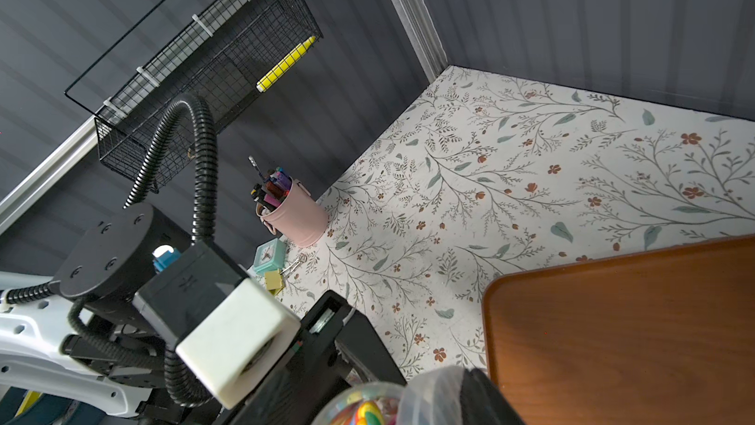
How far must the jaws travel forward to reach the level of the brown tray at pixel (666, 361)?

Approx. 132 mm

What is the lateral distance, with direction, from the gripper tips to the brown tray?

Right 252 mm

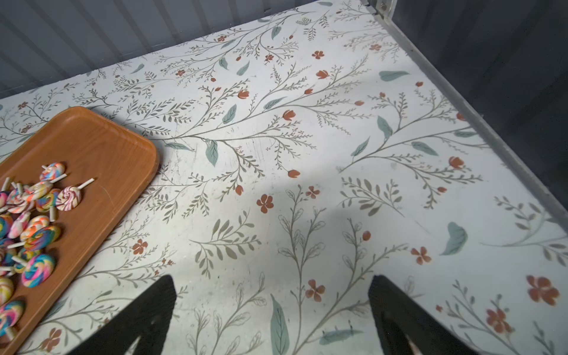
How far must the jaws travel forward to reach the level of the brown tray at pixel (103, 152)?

Approx. 169 mm

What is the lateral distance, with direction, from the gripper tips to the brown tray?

Left 216 mm

